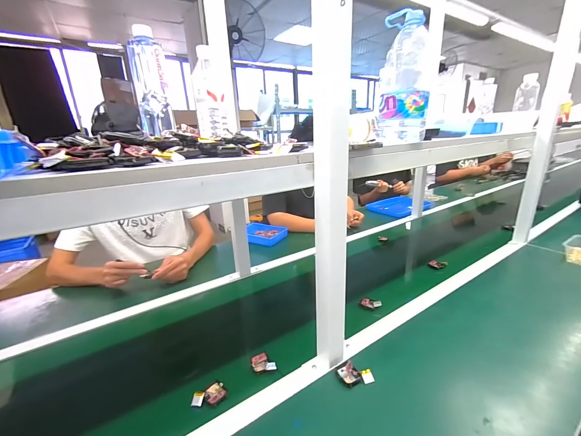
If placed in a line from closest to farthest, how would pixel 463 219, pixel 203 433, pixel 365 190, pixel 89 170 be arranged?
pixel 89 170, pixel 203 433, pixel 365 190, pixel 463 219

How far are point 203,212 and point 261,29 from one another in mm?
1819

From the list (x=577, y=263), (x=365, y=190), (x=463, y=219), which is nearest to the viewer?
(x=577, y=263)

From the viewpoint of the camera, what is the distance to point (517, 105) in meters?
1.010

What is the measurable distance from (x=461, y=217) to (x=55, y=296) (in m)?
2.578

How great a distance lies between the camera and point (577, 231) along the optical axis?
1.061m

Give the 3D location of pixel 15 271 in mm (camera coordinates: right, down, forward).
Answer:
(-2020, 395, 1950)

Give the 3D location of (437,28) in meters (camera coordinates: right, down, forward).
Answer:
(0.599, -0.771, 1.076)

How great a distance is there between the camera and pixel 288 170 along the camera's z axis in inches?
16.09

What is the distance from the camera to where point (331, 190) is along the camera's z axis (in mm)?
414

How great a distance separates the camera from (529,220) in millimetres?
952

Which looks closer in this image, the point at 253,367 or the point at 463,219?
the point at 253,367

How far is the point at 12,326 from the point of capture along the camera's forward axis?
2.338 feet

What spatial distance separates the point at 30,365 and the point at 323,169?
1.459m

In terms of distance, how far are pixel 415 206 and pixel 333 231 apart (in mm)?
1032

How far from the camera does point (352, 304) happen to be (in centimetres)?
70.4

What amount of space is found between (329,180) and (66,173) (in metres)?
0.326

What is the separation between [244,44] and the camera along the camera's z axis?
2122 mm

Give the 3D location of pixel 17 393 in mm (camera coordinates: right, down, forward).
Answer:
(-1125, 721, 1094)

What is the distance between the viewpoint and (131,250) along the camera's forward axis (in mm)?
1018

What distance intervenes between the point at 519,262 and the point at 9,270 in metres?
3.051

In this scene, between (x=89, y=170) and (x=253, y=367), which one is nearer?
(x=89, y=170)

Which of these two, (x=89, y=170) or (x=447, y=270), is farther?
(x=447, y=270)
